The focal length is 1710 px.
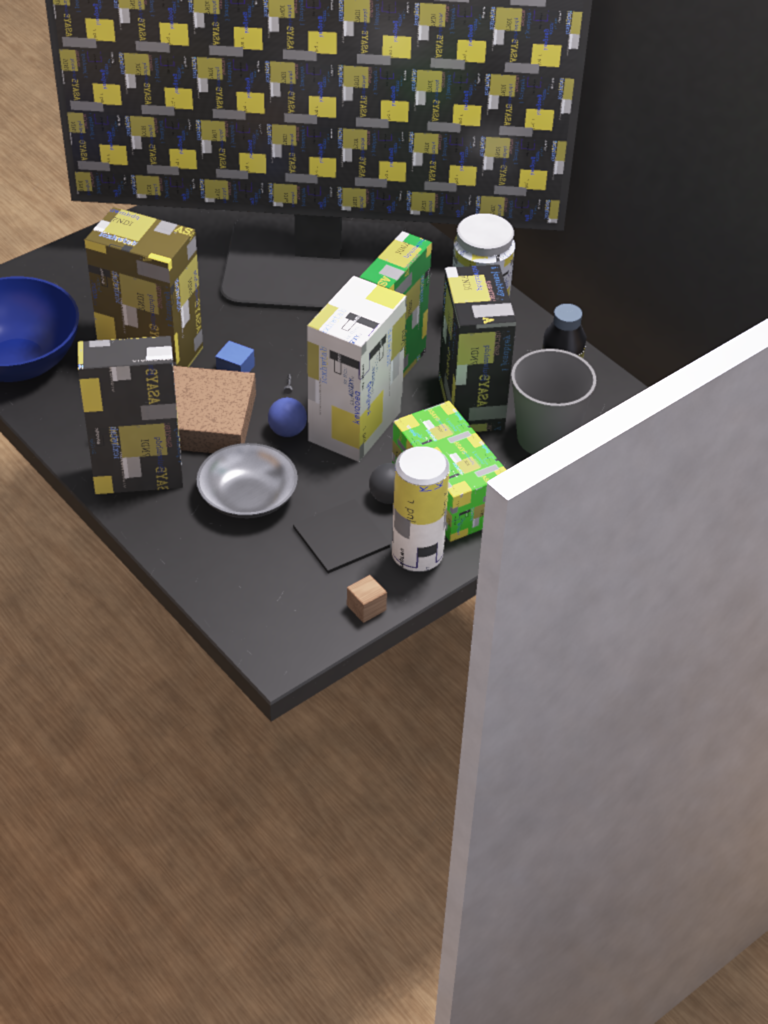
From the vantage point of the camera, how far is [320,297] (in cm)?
202.9

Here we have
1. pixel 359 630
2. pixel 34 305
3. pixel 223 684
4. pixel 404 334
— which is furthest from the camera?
pixel 223 684

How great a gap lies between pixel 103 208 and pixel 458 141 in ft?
4.568

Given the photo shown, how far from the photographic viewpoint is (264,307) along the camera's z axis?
2.026 m

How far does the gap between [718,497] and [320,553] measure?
1.834 feet

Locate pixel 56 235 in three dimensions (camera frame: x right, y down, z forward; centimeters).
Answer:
(-59.8, -50.5, 312.1)

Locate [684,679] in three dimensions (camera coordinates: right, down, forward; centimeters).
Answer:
(25.9, 14.4, 147.3)

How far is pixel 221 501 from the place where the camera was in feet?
5.908

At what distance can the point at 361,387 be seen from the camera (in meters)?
1.776

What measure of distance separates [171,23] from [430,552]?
2.122 feet

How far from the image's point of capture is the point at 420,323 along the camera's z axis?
1.930m

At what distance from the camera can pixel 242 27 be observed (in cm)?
184.9

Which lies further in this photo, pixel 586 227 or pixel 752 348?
pixel 586 227

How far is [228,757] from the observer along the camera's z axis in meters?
2.334

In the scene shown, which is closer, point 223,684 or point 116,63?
point 116,63

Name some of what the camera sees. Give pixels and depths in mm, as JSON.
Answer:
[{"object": "monitor", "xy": [321, 121], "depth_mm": 1929}, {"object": "box", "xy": [131, 414], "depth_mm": 1734}]

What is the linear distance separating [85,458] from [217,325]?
25.9 cm

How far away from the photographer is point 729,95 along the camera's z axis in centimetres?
174.3
